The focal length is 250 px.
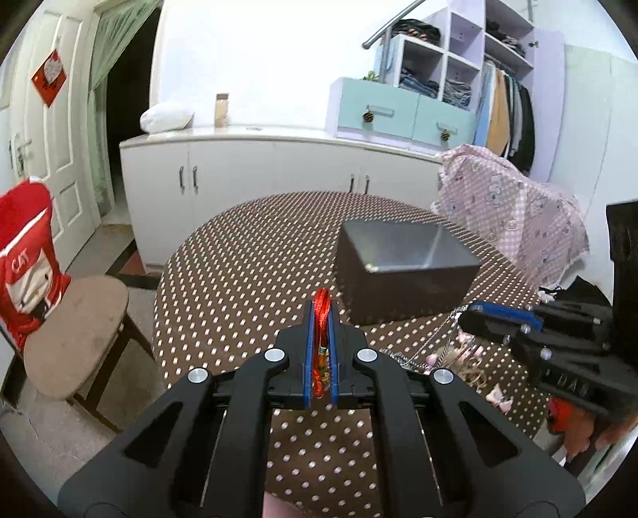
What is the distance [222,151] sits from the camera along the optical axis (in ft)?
2.966

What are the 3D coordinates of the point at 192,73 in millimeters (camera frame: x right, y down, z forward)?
(-751, -1016, 1036)

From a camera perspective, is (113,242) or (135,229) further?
(113,242)

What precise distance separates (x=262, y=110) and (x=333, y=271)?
1.276 m

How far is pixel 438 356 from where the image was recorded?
19.0cm

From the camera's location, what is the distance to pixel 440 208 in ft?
3.565

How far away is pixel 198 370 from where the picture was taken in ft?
0.212

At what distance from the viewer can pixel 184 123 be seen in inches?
43.83

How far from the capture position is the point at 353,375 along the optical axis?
2.81 inches

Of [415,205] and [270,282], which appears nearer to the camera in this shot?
[270,282]

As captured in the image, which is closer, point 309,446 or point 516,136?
point 309,446

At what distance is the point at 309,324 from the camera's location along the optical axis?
98 mm

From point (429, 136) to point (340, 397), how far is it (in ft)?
4.086

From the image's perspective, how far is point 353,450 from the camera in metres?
0.122

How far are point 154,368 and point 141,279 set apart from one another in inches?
25.13

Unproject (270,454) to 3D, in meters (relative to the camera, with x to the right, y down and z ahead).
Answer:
(-0.032, 0.134, 0.113)

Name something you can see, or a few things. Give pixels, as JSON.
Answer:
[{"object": "red cord", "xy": [321, 315]}]

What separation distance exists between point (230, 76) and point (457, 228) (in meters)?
1.372
